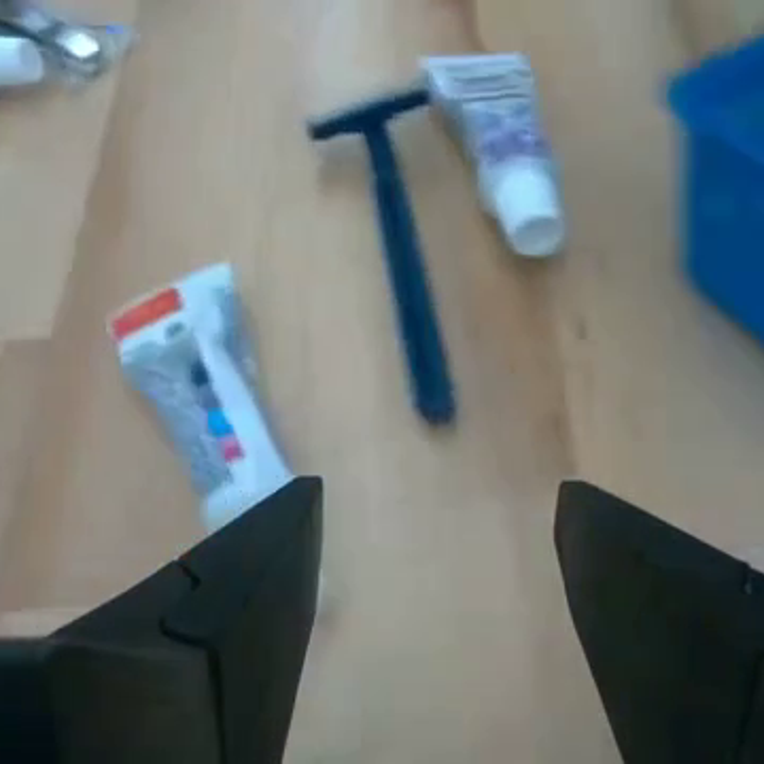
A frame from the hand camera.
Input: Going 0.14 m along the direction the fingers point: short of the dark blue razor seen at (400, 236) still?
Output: no
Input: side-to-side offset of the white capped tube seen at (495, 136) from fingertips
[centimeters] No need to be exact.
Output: 2 cm to the right
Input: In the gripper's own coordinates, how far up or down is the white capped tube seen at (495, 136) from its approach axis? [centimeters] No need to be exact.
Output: 5 cm up
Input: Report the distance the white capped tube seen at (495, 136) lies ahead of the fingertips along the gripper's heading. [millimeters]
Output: 114 mm
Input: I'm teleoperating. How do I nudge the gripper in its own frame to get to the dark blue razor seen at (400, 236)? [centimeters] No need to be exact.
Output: 1 cm to the left, 3 cm up, 10 cm forward
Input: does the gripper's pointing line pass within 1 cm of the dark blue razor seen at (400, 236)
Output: no
